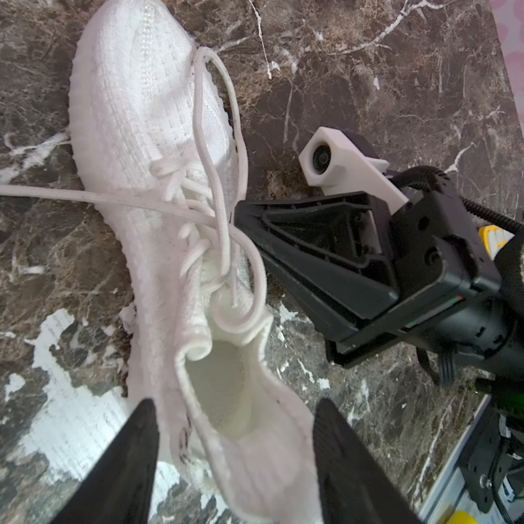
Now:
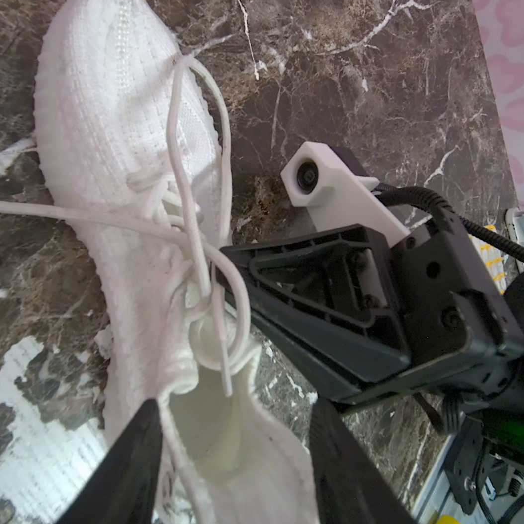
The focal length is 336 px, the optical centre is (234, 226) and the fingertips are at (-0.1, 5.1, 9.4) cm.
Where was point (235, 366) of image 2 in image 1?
[248, 333]
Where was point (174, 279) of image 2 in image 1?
[191, 255]
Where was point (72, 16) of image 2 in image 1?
[103, 23]
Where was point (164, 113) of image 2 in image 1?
[184, 107]
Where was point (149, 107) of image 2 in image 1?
[170, 104]
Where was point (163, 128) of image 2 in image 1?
[184, 120]
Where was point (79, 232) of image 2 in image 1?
[106, 216]
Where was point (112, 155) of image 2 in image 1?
[137, 145]
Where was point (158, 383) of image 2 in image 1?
[175, 345]
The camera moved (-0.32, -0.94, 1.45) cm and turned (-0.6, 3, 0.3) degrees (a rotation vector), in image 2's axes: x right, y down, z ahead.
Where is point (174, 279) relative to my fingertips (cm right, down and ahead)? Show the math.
Same point in image 1: (191, 255)
Lens distortion: small
With the camera's turn undone = (191, 255) rotated by (0.6, -3, -0.3) degrees = (173, 252)
Disparity in y = 252 - 279 = -27 px
Pixels from centre = 252 - 226 = 26 px
Depth = (focal length * move down - pixels from centre * move ahead) / disparity = (336 * (-0.94) - 26 * 1.45) / (-27) = (-315.84 - 37.7) / (-27) = -353.54 / (-27) = 13.1 cm
Right of the camera: about -2.3 cm
Down from the camera: about 1.9 cm
Offset = (right, down, depth) - fingertips = (-2.3, 1.9, 13.1) - (-0.1, 5.1, 9.4) = (-2.2, -3.2, 3.7) cm
Between the fingers? no
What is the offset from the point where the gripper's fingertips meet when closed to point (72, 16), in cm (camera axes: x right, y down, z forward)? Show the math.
Same point in image 1: (103, 23)
Lens distortion: small
With the camera's turn undone = (103, 23) rotated by (0.6, -3, -0.3) degrees = (80, 14)
Disparity in x = 80 - 72 = 8 px, too small to triangulate
Depth by eye: about 14.7 cm
Right of the camera: about -7.1 cm
Down from the camera: about -8.6 cm
Offset = (right, down, depth) - fingertips = (-7.1, -8.6, 14.7) - (-0.1, 5.1, 9.4) = (-7.0, -13.7, 5.3) cm
Between the fingers? no
